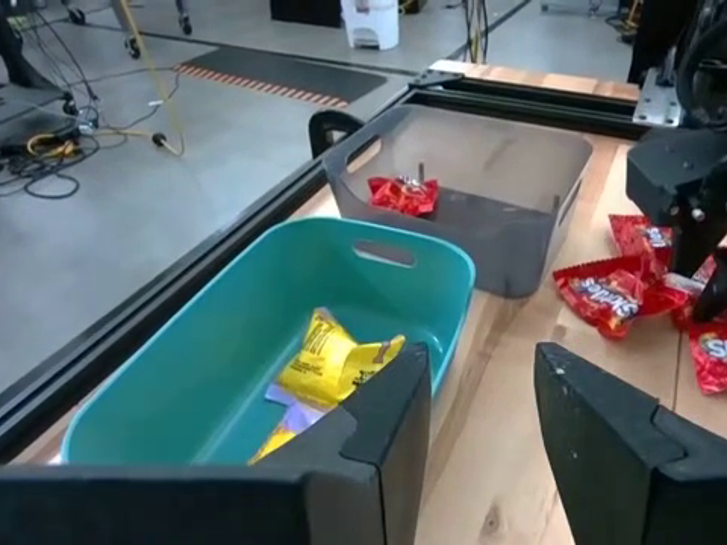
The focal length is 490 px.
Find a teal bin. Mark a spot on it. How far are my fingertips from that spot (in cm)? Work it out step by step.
Where the fingertips would meet: at (484, 363), depth ≈ 11.0 cm
Teal bin: at (177, 411), depth ≈ 27.3 cm
Forward = object depth - fingertip depth = 27.3 - 11.0 = 16.3 cm
Right of the fingertips ≈ -15.6 cm
Down from the fingertips ≈ 5.6 cm
Distance = sqrt(forward^2 + right^2 + down^2) = sqrt(16.3^2 + (-15.6)^2 + 5.6^2) = 23.2 cm
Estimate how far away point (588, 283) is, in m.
0.384
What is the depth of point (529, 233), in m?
0.343
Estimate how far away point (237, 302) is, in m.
0.307
